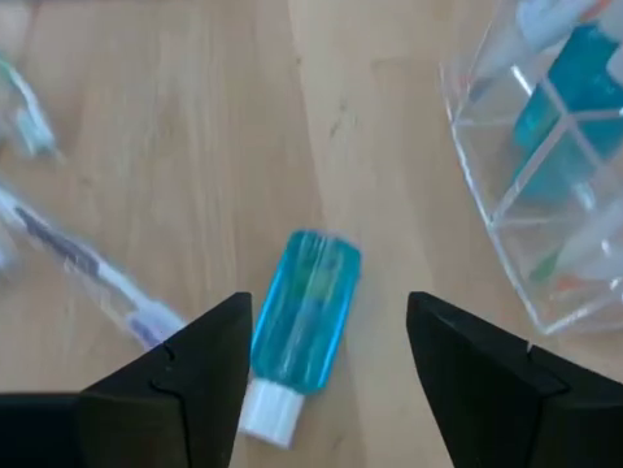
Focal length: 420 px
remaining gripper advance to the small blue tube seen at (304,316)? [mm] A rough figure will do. 57 mm
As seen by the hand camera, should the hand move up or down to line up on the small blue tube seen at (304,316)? Down
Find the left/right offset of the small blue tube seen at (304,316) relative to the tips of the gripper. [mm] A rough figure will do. 4 mm left
